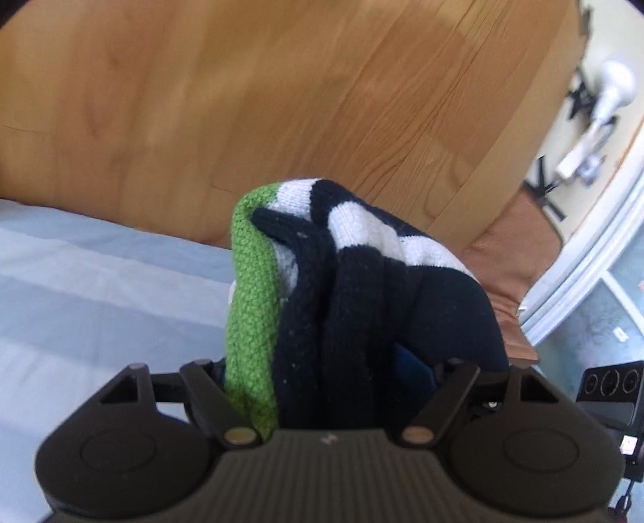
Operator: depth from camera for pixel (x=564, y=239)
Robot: Depth: 54.9 cm.
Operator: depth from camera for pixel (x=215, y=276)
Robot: Depth: 29.5 cm.
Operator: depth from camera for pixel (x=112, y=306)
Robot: Depth: 20.2 cm.
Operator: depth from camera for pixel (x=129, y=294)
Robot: Depth: 22.1 cm.
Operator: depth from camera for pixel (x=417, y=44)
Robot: Depth: 21.9 cm.
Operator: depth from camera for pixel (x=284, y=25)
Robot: Depth: 19.0 cm.
